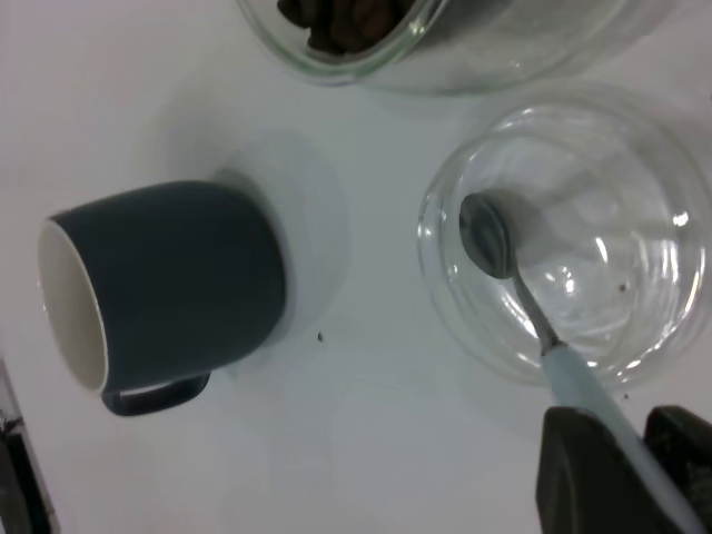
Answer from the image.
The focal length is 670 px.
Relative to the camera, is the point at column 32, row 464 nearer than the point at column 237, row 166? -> nope
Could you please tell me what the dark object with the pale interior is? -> A mug
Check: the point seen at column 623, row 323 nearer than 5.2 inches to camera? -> nope
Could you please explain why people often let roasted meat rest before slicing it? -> Resting helps the meat keep more of its juices when it is cut.
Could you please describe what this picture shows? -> A gripper holds a spoon with a pale handle over a clear glass bowl on a white surface, with a dark mug lying on its side and a glass container of dark brown pieces nearby.
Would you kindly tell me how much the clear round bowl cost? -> I can't tell from the photo.
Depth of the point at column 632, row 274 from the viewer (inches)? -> around 7.4 inches
